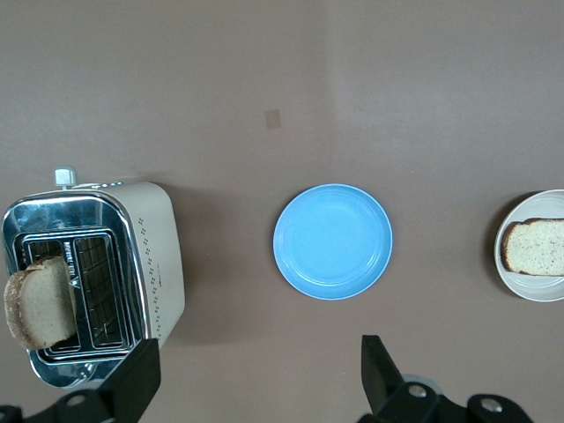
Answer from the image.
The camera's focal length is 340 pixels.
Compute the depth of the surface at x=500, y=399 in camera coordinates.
That's 9.6 cm.
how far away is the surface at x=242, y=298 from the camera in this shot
It's 60.2 cm away.
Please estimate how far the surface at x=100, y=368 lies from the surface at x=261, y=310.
Roughly 26.4 cm.
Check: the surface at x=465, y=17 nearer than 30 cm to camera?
Nope
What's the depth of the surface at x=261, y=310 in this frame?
It's about 60.6 cm away.
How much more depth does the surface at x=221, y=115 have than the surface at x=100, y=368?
Around 12.8 cm deeper.
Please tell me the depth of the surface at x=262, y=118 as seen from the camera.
It's 55.2 cm away.
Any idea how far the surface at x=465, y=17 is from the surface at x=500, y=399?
Best guess: 61.4 cm.
